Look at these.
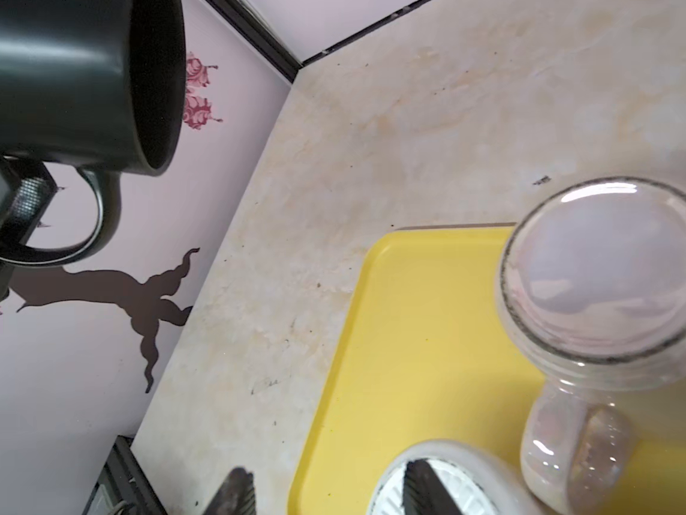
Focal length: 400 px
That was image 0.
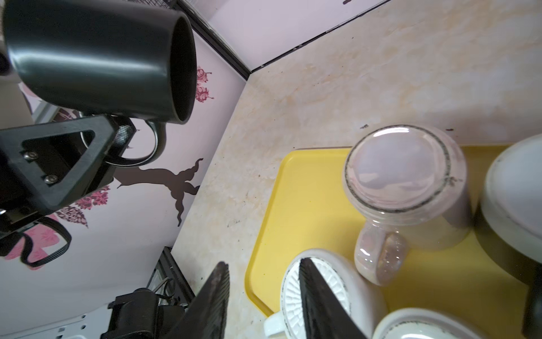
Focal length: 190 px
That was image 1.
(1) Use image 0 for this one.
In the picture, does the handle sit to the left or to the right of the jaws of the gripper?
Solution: right
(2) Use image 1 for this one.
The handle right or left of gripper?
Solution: right
